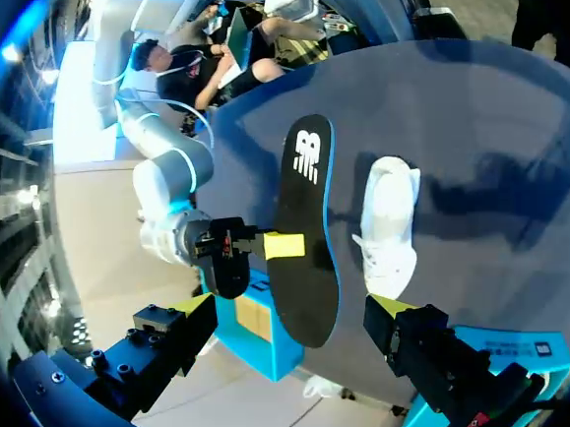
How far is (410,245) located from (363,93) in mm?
347

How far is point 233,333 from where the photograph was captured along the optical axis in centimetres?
74.0

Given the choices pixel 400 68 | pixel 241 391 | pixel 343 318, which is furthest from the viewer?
pixel 241 391

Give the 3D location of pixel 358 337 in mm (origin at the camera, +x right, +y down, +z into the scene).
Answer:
(192, 326, 451)

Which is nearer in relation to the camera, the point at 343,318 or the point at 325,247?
the point at 325,247

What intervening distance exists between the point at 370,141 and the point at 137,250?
2.399 meters

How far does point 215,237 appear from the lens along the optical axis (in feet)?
0.778

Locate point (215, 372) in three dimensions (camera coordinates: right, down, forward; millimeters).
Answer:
(-721, 1591, 1559)

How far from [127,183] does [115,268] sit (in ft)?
3.058

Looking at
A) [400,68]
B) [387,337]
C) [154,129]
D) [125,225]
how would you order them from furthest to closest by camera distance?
[125,225]
[154,129]
[400,68]
[387,337]

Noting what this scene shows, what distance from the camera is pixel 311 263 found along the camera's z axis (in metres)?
0.202

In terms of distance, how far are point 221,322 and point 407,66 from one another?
3.432 feet

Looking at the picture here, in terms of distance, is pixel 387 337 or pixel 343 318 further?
pixel 343 318

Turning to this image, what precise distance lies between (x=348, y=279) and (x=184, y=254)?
36.9cm

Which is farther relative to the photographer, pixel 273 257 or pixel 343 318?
pixel 343 318

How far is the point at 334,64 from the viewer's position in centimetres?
43.6

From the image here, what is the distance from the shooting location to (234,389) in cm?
136.5

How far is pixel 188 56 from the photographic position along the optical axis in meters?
0.972

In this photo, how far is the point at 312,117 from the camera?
20.6cm

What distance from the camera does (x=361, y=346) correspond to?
444 millimetres

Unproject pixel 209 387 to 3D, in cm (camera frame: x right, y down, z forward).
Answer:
(-72.5, 160.5, 133.4)

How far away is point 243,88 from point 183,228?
3.379 feet

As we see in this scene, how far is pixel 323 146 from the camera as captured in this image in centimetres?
19.6
